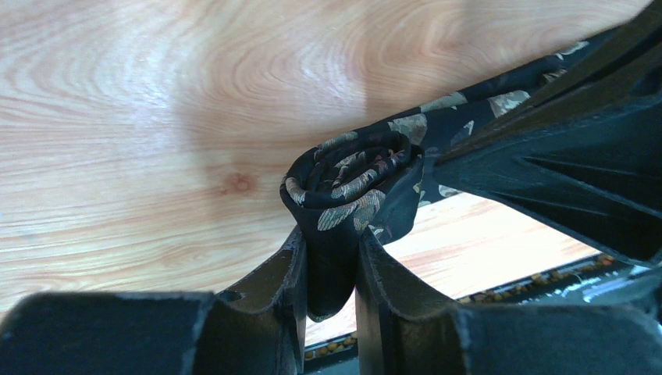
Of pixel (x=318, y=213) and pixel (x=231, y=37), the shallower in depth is pixel (x=318, y=213).
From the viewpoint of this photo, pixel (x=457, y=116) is 173 mm away.
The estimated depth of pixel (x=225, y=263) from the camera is 175 mm.
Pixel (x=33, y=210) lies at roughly 138 mm from the camera.
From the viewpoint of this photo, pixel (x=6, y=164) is 129 mm away.
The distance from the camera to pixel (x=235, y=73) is 145 mm.
